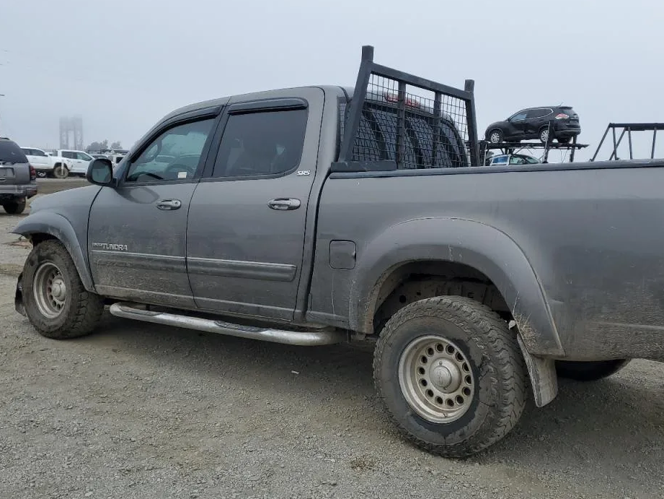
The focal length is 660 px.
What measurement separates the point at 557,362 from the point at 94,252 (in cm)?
345

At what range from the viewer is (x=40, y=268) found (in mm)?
5546

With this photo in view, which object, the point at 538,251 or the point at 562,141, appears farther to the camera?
the point at 562,141

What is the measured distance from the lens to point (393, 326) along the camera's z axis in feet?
11.2

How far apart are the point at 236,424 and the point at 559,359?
180 centimetres

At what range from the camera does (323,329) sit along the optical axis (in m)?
3.96

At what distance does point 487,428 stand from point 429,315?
0.61 meters

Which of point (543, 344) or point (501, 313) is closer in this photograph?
point (543, 344)

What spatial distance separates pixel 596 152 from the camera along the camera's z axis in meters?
5.07

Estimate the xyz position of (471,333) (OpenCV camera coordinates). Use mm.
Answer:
(666, 401, 3106)

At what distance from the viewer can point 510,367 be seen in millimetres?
3037

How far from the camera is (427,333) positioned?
327 cm

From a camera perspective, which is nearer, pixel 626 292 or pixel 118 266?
pixel 626 292

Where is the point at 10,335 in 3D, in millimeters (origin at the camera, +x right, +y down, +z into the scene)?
(-2616, 704, 5506)

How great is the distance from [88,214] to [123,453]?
94.4 inches

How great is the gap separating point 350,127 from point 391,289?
104 centimetres

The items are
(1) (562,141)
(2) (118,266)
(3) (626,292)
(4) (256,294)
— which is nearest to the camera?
(3) (626,292)

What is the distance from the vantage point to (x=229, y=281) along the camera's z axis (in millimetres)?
4204

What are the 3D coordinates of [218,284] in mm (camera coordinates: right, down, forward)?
(-729, 229, 4286)

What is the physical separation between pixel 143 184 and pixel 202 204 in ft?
2.50

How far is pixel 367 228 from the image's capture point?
11.6 ft

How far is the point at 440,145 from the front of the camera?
481 cm

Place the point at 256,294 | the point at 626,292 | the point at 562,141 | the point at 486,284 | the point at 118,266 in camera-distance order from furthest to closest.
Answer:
the point at 562,141
the point at 118,266
the point at 256,294
the point at 486,284
the point at 626,292
